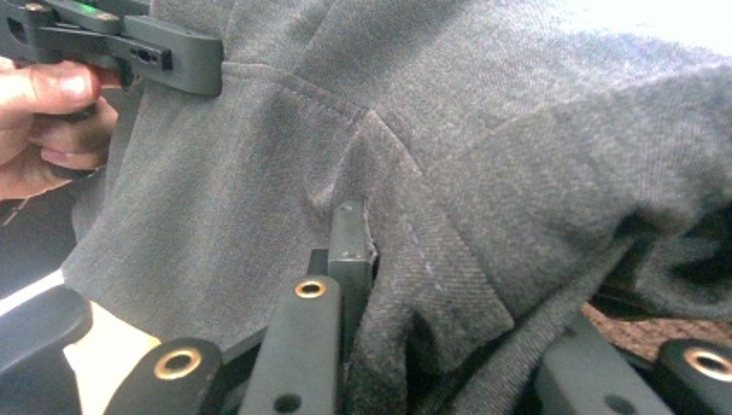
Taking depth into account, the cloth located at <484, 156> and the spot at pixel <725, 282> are 5 centimetres apart.
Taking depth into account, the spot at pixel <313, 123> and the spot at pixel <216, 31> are 7 centimetres apart.
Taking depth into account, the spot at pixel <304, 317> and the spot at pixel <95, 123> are 19 centimetres apart.
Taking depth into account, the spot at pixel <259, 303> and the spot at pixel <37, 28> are 13 centimetres apart.
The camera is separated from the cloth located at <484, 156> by 7 centimetres.
